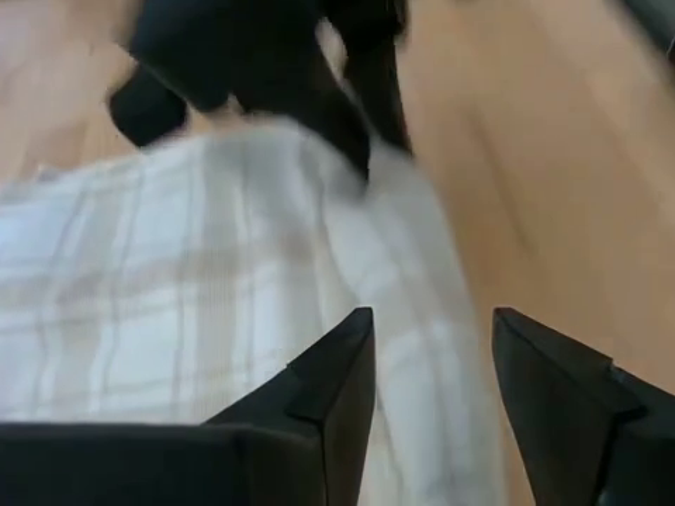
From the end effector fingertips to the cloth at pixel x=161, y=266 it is 205 mm.
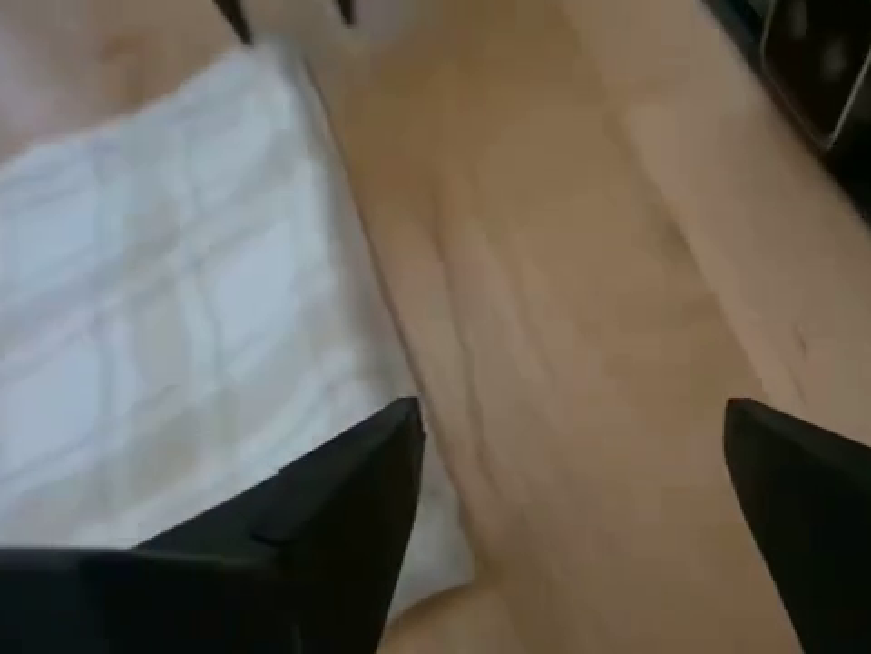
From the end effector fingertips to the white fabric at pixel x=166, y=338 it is 147 mm.
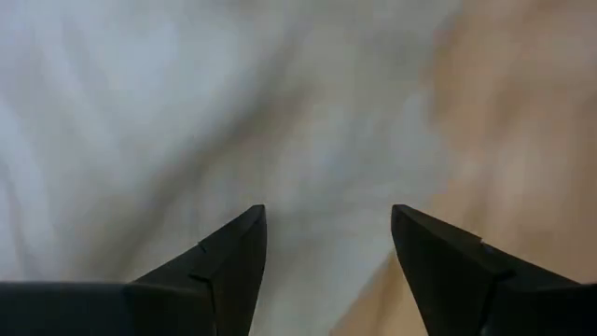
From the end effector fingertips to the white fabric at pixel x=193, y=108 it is 100 mm.
